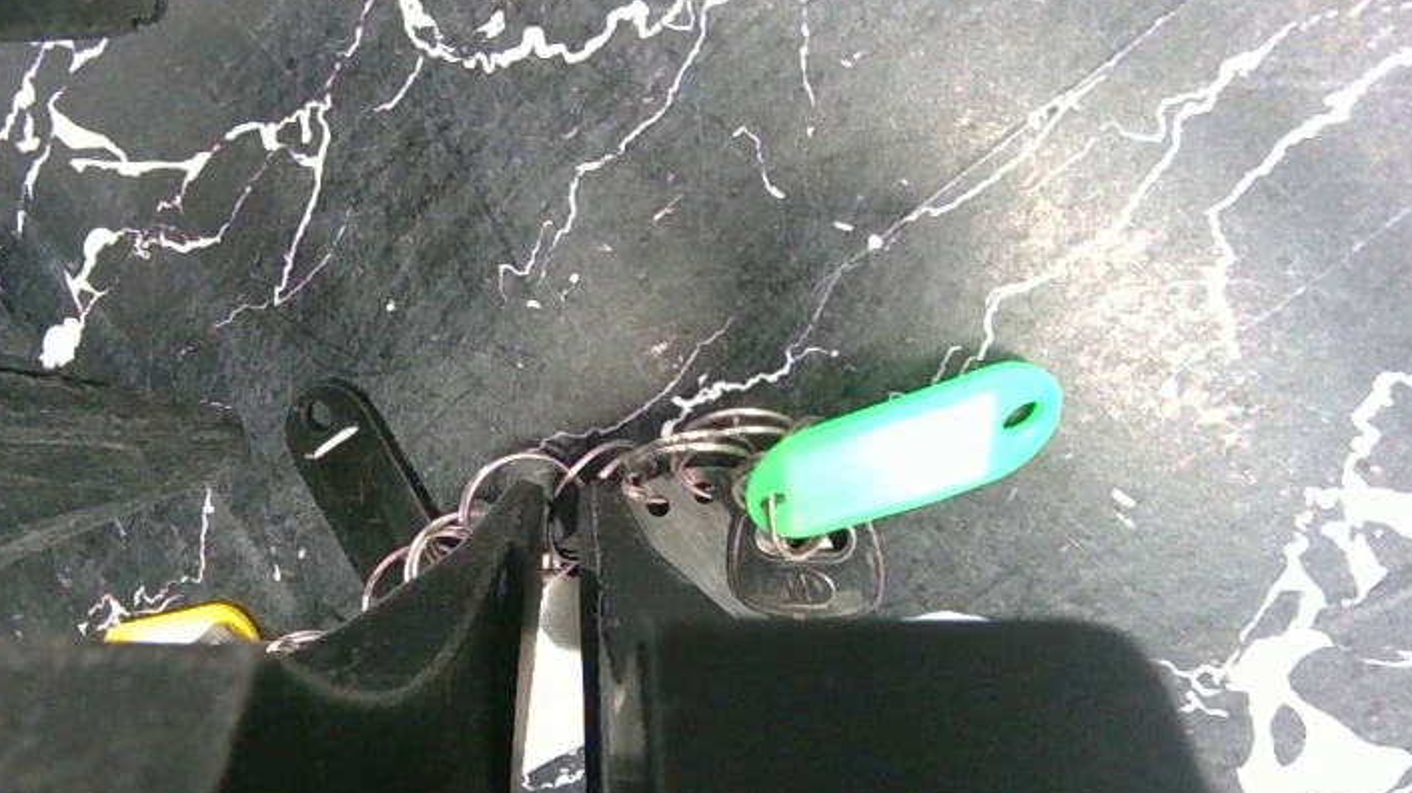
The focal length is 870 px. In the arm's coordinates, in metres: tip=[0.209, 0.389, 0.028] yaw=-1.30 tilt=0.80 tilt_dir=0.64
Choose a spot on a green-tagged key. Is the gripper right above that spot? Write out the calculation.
Green-tagged key: pixel (940, 439)
Going straight down, the gripper lands at: (579, 485)
Error right in the image: about 0.060 m
Error up in the image: about 0.015 m
Image right, in the arm's axes = (cos(yaw), sin(yaw)) = (cos(-1.30), sin(-1.30)) = (0.267, -0.964)
Image up, in the arm's axes = (-sin(yaw), cos(yaw)) = (0.964, 0.267)
Move = error right * image right + error up * image up = 0.060 * (0.267, -0.964) + 0.015 * (0.964, 0.267) = (0.030, -0.054) m
New position = tip + move = (0.209, 0.389) + (0.030, -0.054) = (0.239, 0.335) m
Distance to move = sqrt(0.030^2 + (-0.054)^2) = 0.062 m
Lined up (within 0.02 m)? 0.062 >= 0.02, so no
